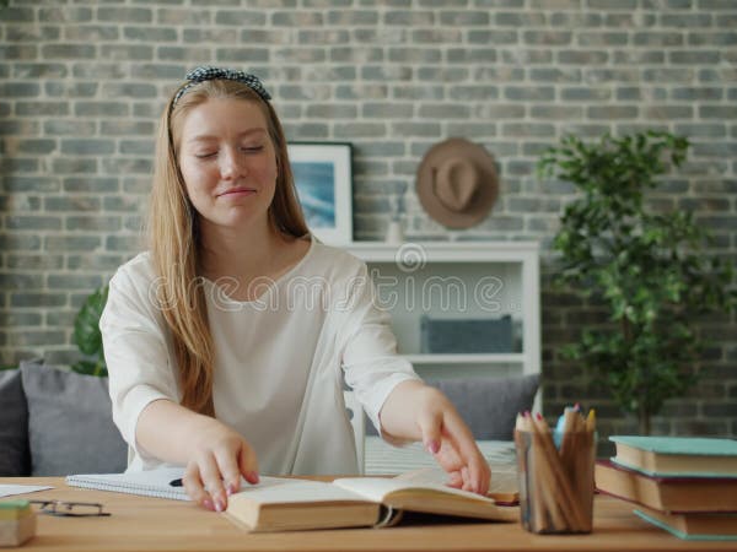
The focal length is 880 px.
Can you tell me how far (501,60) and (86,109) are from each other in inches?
77.6

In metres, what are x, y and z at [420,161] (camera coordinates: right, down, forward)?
(0.25, -0.54, 4.14)

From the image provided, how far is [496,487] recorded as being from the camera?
1.19m

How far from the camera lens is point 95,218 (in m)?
3.99

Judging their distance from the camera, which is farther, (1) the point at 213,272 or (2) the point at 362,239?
(2) the point at 362,239

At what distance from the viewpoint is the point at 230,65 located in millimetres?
4075

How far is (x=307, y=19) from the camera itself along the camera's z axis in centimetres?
414

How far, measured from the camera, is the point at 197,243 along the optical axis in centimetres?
171

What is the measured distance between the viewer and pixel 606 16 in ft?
14.0

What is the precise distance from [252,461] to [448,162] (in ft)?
10.5

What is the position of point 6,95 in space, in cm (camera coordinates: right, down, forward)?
(-166, -83, 396)

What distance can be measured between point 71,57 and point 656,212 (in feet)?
9.33

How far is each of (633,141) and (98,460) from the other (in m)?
2.83

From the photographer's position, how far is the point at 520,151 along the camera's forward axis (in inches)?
165

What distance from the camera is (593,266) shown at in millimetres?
3888

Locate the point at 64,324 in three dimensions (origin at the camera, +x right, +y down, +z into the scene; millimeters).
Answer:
(-1388, 222, 3944)

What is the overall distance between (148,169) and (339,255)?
8.32 feet

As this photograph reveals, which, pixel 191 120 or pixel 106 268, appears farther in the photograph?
pixel 106 268

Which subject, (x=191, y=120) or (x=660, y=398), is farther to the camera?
(x=660, y=398)

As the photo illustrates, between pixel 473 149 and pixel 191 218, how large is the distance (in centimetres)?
269
